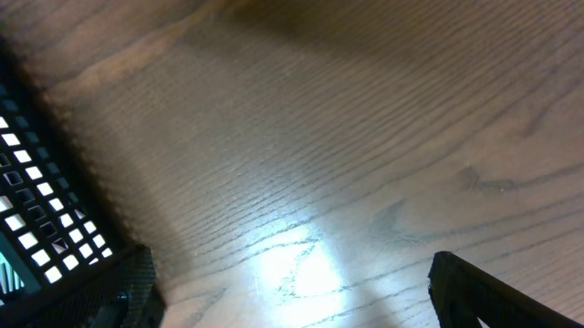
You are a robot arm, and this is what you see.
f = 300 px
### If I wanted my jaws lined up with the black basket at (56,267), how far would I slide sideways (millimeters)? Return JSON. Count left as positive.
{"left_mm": 137}

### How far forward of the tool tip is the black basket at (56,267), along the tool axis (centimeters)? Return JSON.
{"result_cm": 5.8}

